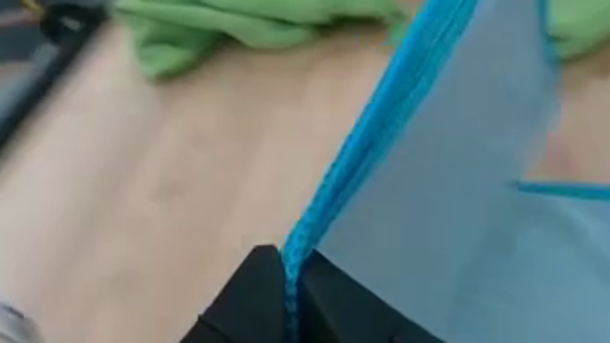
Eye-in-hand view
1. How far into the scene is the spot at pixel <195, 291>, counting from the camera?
33.1 centimeters
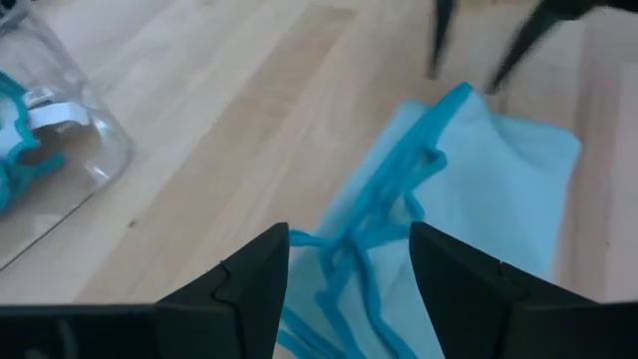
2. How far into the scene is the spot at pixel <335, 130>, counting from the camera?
22.8 centimeters
